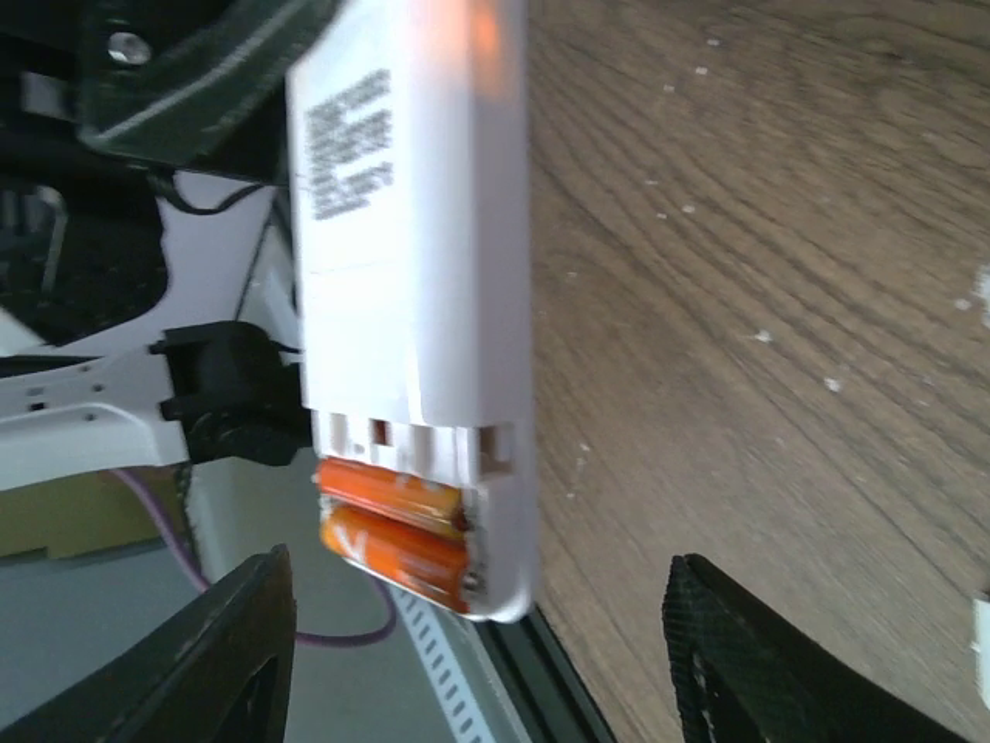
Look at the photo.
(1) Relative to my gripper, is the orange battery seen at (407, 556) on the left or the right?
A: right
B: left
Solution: B
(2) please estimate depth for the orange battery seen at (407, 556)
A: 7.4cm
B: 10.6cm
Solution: B
